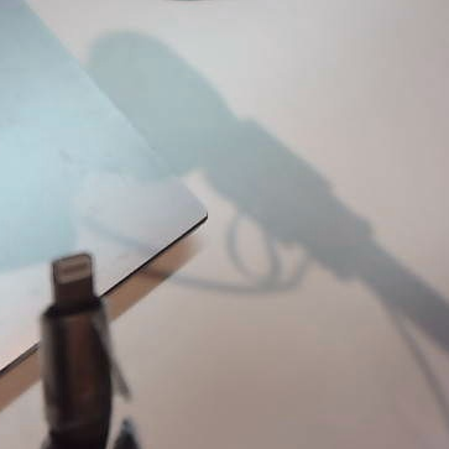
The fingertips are 14.0 centimetres off the table.
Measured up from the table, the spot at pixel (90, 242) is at 1.8 centimetres.
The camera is 23.7 centimetres above the table.
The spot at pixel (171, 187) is 1.8 centimetres above the table.
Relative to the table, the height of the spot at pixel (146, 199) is 1.8 centimetres.
